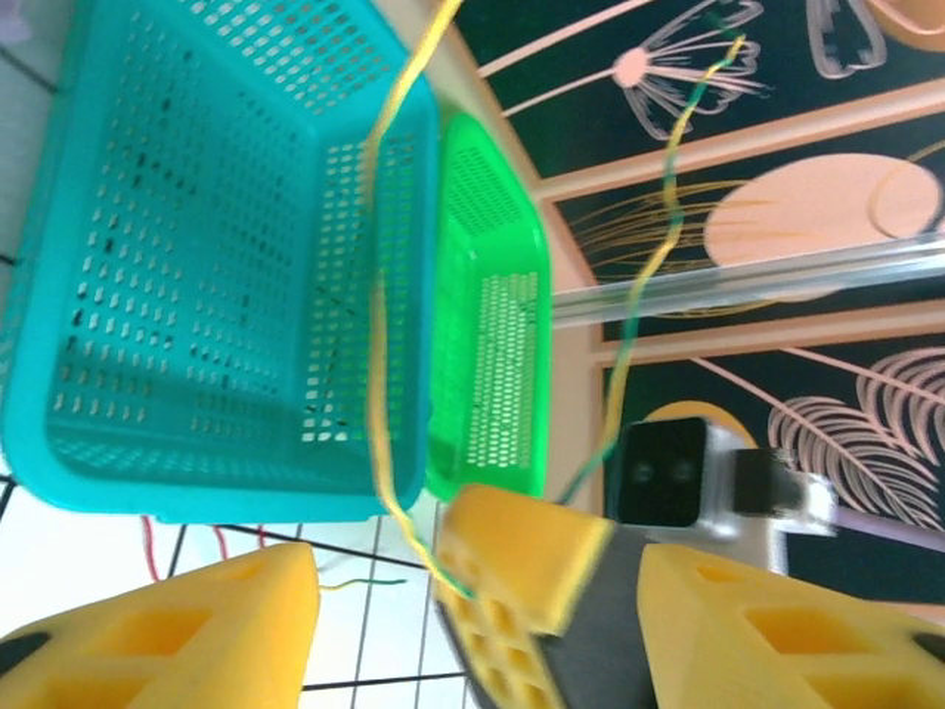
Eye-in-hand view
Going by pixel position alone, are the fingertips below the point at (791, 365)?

Yep

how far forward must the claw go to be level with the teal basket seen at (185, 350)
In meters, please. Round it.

About 0.26 m

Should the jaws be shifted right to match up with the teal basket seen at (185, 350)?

Nope

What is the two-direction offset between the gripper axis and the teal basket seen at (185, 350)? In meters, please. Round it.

Left 0.18 m, down 0.09 m

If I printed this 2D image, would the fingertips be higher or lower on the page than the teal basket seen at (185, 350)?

Lower

